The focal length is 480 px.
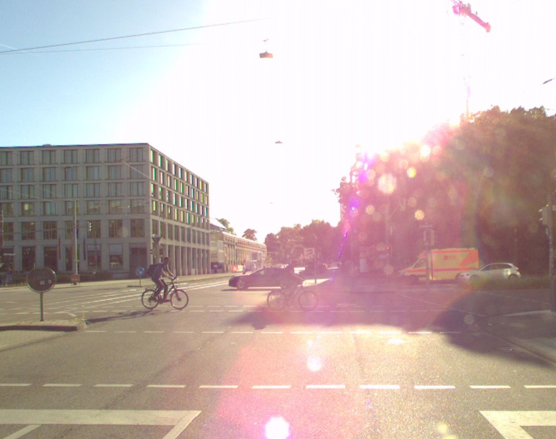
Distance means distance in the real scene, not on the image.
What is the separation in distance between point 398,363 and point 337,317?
684 cm

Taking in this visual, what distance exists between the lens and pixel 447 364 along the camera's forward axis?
720 centimetres

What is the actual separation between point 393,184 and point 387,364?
155 ft

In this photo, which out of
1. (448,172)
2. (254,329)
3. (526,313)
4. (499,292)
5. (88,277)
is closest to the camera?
(254,329)

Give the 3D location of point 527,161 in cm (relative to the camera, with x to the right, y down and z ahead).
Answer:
(2128, -490, 3938)

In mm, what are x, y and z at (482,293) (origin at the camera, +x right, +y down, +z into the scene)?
(9453, 3353, 21025)

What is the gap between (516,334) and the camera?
9875mm

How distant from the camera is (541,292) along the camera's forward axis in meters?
20.6

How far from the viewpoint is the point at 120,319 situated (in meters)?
14.5

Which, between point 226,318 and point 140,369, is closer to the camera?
point 140,369

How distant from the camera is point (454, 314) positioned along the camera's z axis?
1450cm

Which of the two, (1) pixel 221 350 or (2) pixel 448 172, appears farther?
(2) pixel 448 172

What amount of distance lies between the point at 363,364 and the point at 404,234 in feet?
125

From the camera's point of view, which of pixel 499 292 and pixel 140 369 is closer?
pixel 140 369

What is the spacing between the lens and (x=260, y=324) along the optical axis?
12773 millimetres

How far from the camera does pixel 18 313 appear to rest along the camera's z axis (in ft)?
61.4

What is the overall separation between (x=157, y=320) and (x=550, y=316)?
35.5 ft

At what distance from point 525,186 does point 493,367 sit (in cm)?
3846

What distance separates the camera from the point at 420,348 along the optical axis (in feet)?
28.4

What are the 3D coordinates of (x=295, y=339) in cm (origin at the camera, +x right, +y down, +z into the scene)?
(42, 253, 1018)

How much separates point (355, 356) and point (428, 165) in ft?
125

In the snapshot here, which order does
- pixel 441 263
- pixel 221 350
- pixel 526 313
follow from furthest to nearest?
pixel 441 263, pixel 526 313, pixel 221 350

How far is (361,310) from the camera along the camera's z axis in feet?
52.6
